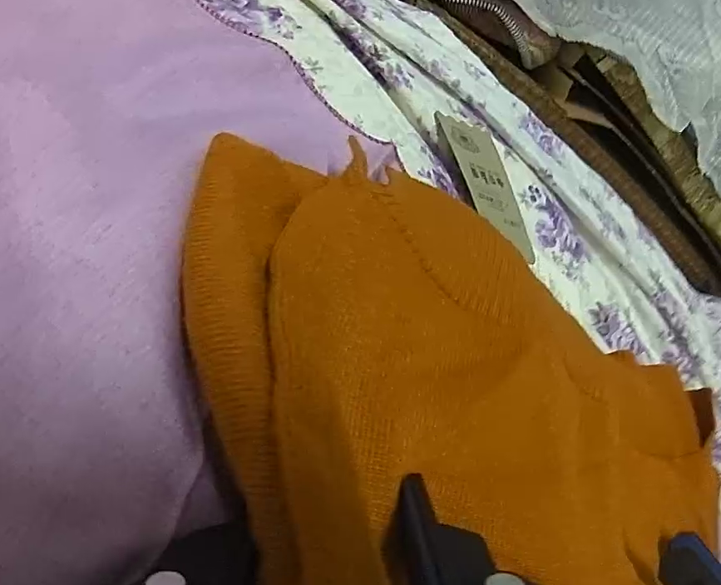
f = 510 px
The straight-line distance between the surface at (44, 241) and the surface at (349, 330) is 0.080 meters.
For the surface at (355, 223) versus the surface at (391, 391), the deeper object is the surface at (355, 223).
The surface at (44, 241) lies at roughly 0.107 meters from the camera.
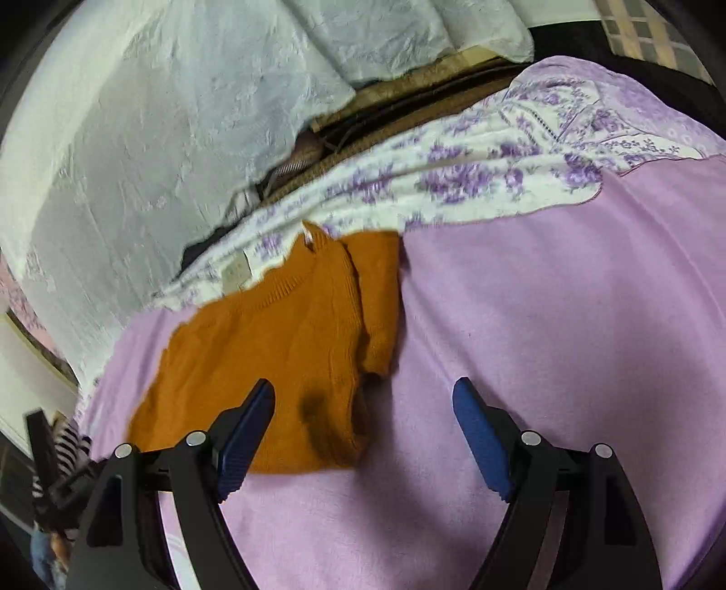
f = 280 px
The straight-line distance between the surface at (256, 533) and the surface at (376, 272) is 0.172 meters.
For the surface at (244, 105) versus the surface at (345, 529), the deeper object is the surface at (244, 105).
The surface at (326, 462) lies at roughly 0.119 meters from the camera.
